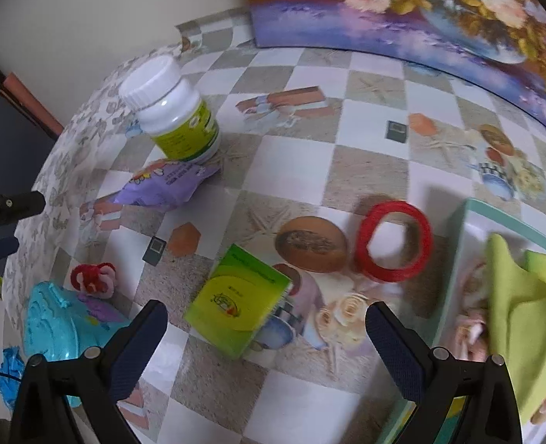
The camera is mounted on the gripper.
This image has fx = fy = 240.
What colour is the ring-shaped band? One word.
Red
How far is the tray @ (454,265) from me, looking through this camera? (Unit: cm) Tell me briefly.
Looks like 11.1 cm.
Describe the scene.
Several small items are spread over a table covering printed with shells and stones, including packets, a bottle and a ring-shaped band. A container lies at the lower left and a tray holding assorted things is on the right. Two dark gripper fingers reach in from the bottom.
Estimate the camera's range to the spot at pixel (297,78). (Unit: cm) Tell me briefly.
24.0 cm or so.
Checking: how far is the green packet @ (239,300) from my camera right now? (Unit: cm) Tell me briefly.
Approximately 13.9 cm.
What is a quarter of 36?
It is nine
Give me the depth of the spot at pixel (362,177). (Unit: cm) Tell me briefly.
That's 17.7 cm.
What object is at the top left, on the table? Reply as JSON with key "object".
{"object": "bottle"}
